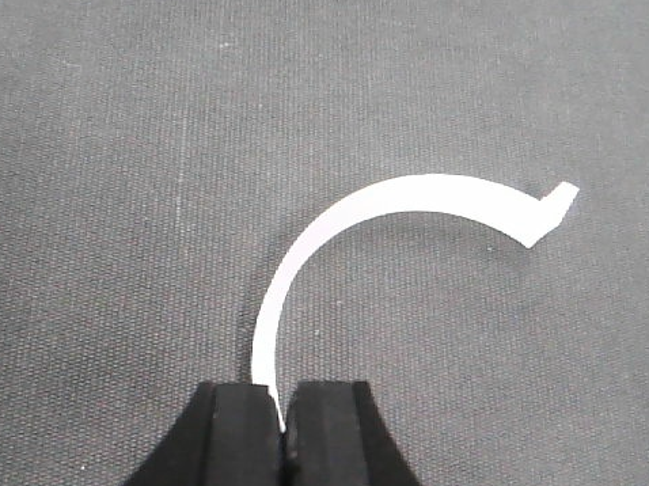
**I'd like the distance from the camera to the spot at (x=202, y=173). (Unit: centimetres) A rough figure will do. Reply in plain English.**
Somewhere near 30 centimeters.

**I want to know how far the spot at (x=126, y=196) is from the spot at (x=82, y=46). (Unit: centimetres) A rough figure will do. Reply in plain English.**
Close to 8 centimeters.

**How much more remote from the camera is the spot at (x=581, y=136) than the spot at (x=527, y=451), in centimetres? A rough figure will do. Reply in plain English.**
Just about 6 centimeters.

